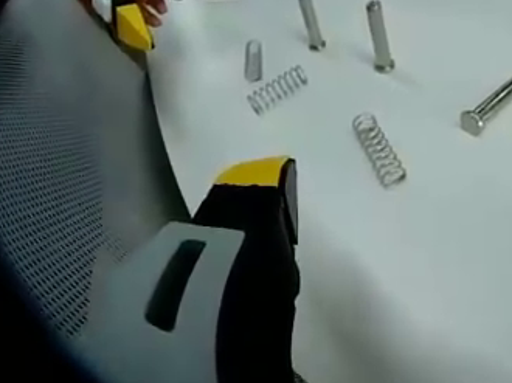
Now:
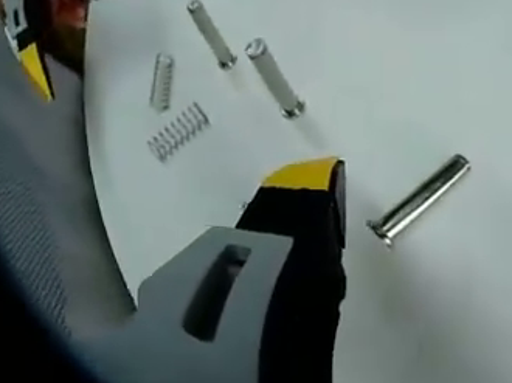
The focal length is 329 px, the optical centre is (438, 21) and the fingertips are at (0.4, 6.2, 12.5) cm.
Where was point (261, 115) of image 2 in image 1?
[355, 73]
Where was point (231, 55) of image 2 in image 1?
[322, 40]
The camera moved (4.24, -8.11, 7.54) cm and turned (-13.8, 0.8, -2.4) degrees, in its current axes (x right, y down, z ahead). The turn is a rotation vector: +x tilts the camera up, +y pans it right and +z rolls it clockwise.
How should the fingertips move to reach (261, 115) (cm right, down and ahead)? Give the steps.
In image 1: (355, 73)
Lens distortion: too large to triangulate
Estimated depth ≈ 18.0 cm
Right of the camera ≈ -11.2 cm
Down from the camera ≈ 5.9 cm
From the fingertips = (right, down, depth) - fingertips = (-11.2, 5.9, 18.0) - (0.4, 6.2, 12.5) = (-11.6, -0.3, 5.5) cm
Between the fingers? no
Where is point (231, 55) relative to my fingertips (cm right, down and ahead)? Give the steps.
In image 1: (322, 40)
Lens distortion: significant, but it mostly cancels in the depth
Corrected for the turn = (322, 40) rotated by (13.8, -0.8, 2.4) degrees = (316, -45)
Parallax in y = -45 - 55 = -100 px
Pixels from centre = -45 - 21 = -66 px
Depth = (focal length * move down - pixels from centre * move ahead) / parallax = (329 * (-8.11) - (-66) * 7.54) / (-100) = (-2668.19 - (-497.64)) / (-100) = -2170.55 / (-100) = 21.7 cm
Right of the camera ≈ -15.9 cm
Down from the camera ≈ 2.6 cm
From the fingertips = (right, down, depth) - fingertips = (-15.9, 2.6, 21.7) - (0.4, 6.2, 12.5) = (-16.3, -3.6, 9.2) cm
Between the fingers? no
